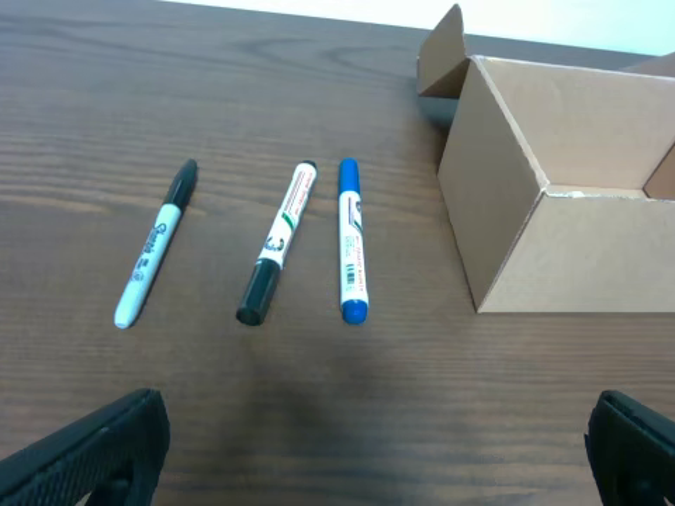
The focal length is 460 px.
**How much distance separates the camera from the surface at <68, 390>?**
about 228 millimeters

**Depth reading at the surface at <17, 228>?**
about 293 millimeters

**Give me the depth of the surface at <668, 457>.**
about 66 millimeters

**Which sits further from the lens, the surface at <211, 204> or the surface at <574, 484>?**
the surface at <211, 204>

